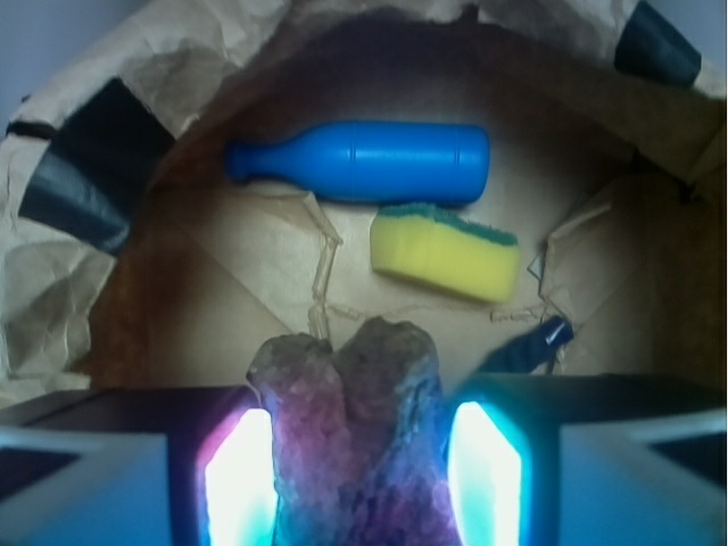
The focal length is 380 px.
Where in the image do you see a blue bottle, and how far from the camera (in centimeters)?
(364, 164), 15.7 centimeters

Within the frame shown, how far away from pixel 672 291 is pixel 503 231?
0.288 ft

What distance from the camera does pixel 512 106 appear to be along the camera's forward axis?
0.543 feet

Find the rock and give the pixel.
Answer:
(347, 432)

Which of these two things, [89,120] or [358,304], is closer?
[89,120]

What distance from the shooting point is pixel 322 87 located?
0.157 m

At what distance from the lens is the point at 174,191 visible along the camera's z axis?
180mm

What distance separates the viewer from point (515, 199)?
17.6cm

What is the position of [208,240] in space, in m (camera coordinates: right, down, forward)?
(-0.066, -0.018, 0.180)

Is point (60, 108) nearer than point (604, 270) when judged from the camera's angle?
Yes

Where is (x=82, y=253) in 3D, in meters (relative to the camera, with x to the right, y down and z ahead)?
(-0.064, -0.006, 0.087)

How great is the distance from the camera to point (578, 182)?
0.175 m

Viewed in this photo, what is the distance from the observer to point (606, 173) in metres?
0.174

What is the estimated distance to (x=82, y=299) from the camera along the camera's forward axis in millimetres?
94

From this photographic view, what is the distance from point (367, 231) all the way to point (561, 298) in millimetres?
98

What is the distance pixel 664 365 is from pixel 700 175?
0.103 meters

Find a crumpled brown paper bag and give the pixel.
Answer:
(69, 283)

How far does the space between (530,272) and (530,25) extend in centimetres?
11.0

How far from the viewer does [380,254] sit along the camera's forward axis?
172mm
